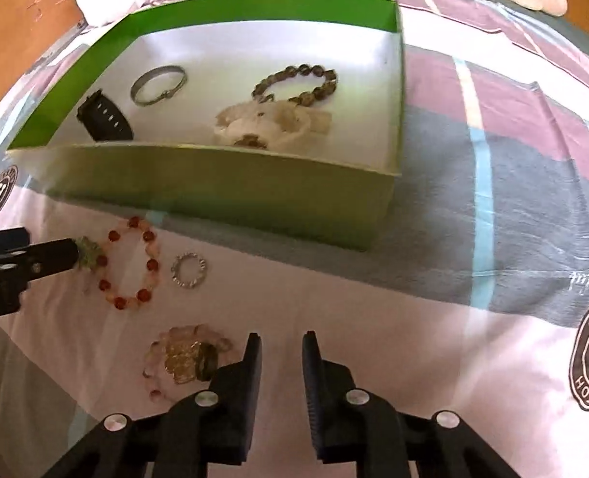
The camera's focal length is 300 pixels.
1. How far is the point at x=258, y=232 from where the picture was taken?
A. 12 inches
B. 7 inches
B
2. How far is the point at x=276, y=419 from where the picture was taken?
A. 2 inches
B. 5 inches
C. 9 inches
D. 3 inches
B
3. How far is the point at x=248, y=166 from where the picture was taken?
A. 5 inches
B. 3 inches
A
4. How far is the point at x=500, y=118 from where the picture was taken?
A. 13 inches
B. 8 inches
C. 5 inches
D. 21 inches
B
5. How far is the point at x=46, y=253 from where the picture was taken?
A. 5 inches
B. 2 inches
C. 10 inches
A
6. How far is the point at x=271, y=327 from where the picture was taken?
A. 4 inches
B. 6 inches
B
